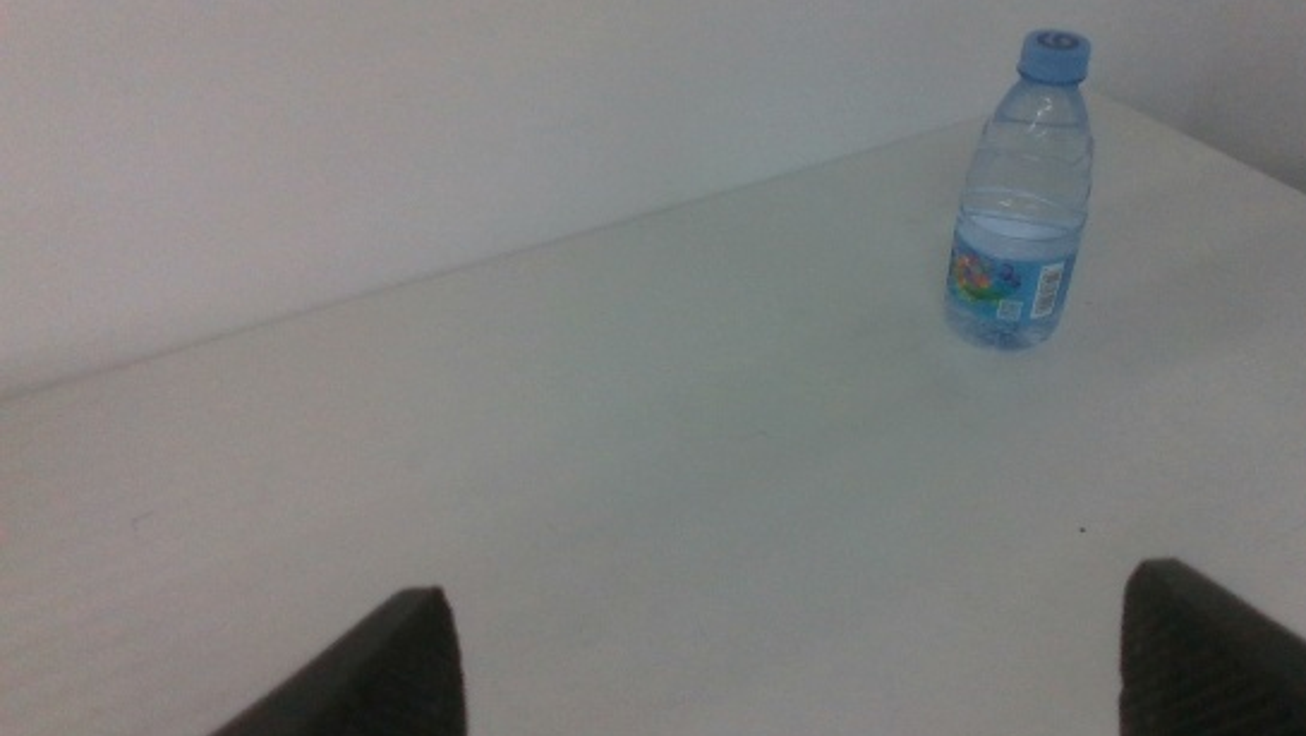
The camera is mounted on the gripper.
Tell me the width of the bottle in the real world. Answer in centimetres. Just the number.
6.1
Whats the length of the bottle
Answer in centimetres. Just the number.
16.5
